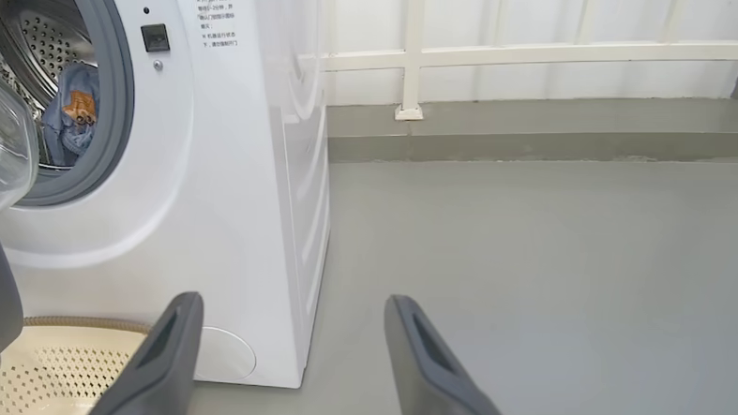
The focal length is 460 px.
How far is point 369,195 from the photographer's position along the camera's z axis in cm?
109.6

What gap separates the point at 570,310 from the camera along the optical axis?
76.7 centimetres

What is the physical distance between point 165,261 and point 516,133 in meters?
0.986

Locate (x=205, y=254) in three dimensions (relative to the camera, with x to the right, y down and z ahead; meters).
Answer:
(-0.174, 0.051, 0.472)

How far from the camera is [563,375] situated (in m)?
0.655

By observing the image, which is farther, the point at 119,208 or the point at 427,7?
the point at 427,7

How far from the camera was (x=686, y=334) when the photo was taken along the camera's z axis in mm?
725

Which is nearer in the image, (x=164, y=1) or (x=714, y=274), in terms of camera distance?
(x=164, y=1)

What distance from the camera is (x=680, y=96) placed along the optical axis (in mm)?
1386

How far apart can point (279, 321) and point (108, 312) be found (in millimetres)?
223

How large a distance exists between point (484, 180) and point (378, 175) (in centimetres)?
24.7

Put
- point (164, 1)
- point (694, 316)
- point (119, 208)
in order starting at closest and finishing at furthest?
1. point (164, 1)
2. point (119, 208)
3. point (694, 316)

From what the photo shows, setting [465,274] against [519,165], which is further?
[519,165]

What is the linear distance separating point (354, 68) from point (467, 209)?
0.459 metres

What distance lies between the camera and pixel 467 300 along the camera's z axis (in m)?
0.788

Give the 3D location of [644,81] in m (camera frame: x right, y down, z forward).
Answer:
(0.722, -0.330, 1.368)

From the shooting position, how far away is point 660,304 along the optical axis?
78.3 cm

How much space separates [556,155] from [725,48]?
0.455 metres

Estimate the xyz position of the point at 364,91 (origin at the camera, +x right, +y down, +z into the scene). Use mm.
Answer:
(-14, -316, 1293)

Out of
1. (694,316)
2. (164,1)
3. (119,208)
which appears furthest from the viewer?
(694,316)

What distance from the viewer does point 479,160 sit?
1264 millimetres

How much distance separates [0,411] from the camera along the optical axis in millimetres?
504

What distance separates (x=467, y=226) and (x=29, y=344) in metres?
0.801
